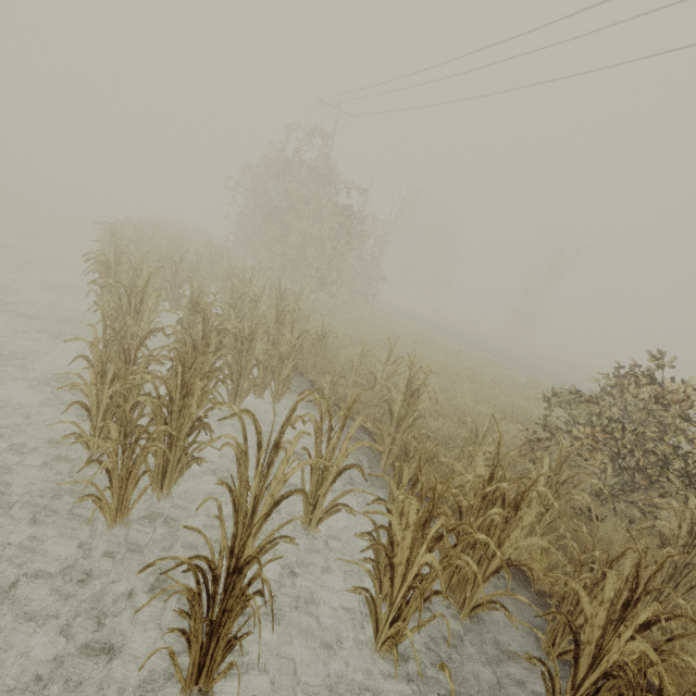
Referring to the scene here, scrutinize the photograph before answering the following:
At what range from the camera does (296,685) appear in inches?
103

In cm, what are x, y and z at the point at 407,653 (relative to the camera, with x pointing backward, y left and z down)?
(-307, -52, 269)

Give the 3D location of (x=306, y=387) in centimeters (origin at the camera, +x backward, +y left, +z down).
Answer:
(-785, 94, 90)

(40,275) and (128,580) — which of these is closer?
(128,580)

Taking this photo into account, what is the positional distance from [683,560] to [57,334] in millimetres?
10254

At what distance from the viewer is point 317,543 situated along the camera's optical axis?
3.91 m

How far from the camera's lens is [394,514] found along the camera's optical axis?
3176 mm

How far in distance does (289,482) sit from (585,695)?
136 inches

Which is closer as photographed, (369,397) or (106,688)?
(106,688)

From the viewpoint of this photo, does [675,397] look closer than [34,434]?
No

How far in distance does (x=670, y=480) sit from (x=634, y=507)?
104 centimetres

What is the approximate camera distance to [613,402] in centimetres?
574

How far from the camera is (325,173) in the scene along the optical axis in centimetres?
1470

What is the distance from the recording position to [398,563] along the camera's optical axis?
9.13ft

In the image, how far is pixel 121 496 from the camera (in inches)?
127

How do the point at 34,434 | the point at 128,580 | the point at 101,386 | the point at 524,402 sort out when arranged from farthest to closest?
the point at 524,402 → the point at 34,434 → the point at 101,386 → the point at 128,580

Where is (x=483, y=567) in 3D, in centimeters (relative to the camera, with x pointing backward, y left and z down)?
(-316, -123, 199)

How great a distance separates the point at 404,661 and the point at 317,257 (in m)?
14.4

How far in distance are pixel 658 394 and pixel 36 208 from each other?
111 feet

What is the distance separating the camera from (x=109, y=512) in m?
3.09

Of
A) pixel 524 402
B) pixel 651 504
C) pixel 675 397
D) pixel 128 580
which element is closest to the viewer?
pixel 128 580

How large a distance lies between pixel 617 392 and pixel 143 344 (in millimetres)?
7606
